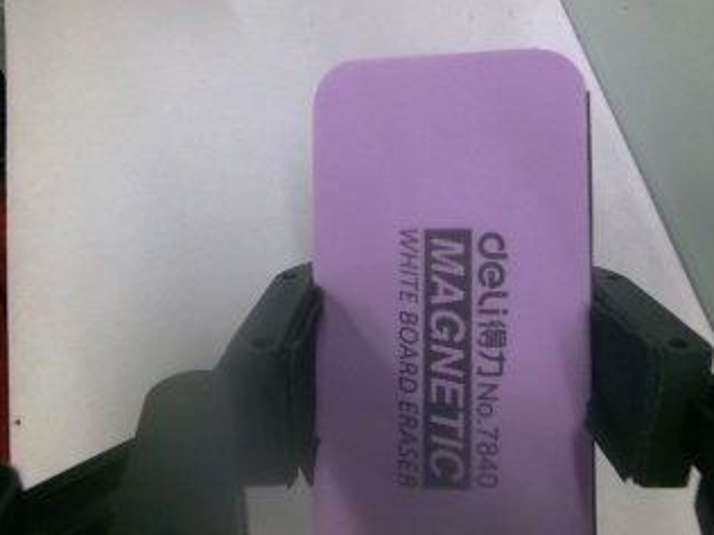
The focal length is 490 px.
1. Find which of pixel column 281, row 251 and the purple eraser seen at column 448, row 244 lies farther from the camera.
pixel column 281, row 251
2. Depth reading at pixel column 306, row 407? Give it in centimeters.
7.6
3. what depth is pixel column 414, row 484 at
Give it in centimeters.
7.7
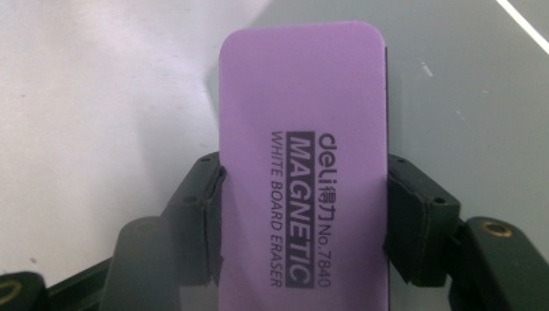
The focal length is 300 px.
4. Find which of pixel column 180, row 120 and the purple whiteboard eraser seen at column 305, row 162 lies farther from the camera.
pixel column 180, row 120
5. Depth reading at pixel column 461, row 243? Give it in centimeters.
6.5
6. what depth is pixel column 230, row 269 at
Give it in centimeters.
8.6
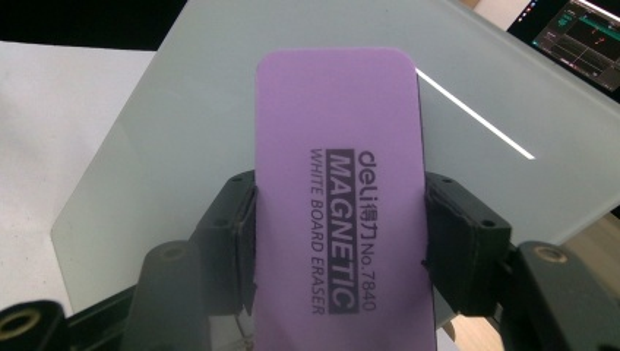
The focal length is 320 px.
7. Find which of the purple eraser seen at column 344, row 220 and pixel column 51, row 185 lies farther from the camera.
pixel column 51, row 185
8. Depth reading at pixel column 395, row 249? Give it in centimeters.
8.7
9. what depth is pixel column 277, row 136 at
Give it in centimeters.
9.2
